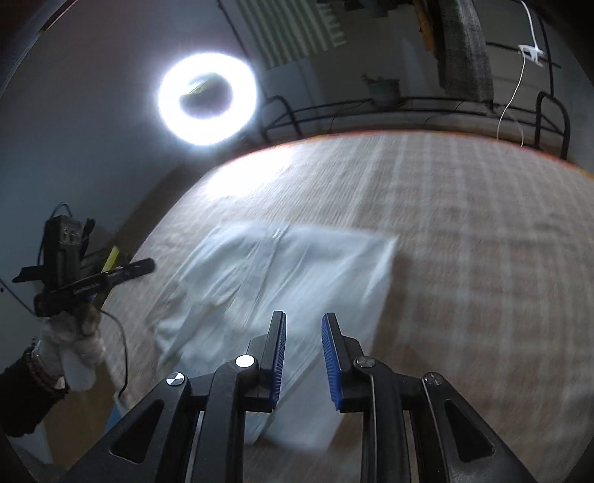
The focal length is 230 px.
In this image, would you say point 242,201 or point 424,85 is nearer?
point 242,201

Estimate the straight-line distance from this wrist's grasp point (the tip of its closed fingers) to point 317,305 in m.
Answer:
0.062

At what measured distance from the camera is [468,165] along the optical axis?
0.853 feet

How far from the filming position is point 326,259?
217mm

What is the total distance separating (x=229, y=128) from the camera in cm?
56.2

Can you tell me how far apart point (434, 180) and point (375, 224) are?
12.2cm

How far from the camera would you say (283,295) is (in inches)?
8.29

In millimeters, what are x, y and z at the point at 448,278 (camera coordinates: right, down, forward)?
(140, 19, 177)

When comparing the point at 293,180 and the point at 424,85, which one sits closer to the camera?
the point at 293,180

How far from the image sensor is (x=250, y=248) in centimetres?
27.2

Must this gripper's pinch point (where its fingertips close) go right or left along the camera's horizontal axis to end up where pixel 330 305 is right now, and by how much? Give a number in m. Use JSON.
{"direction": "right", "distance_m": 0.026}

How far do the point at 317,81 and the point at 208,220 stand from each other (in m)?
1.291

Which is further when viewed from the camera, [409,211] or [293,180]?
[293,180]

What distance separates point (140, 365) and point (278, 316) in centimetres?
30.1

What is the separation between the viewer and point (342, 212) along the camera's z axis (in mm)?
289

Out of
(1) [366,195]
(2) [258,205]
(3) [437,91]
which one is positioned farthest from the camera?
(3) [437,91]

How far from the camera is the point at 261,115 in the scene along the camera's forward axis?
1.061m

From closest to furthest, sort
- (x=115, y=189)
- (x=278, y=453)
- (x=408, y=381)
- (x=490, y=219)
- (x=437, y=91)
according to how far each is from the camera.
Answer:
(x=408, y=381), (x=278, y=453), (x=490, y=219), (x=437, y=91), (x=115, y=189)

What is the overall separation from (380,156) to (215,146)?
521 millimetres

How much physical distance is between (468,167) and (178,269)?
0.504 metres

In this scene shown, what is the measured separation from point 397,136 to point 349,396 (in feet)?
1.510

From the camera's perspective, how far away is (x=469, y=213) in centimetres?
20.9

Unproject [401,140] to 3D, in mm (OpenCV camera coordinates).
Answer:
(200, -224, 360)

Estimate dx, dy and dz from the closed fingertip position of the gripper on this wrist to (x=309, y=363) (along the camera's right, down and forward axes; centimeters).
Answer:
(0.8, 4.4, 3.3)

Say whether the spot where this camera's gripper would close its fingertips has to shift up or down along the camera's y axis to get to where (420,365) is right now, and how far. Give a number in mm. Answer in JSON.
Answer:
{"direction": "down", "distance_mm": 48}

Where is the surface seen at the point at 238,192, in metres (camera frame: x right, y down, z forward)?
(-0.121, -0.137, 0.451)

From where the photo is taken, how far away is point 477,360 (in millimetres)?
127
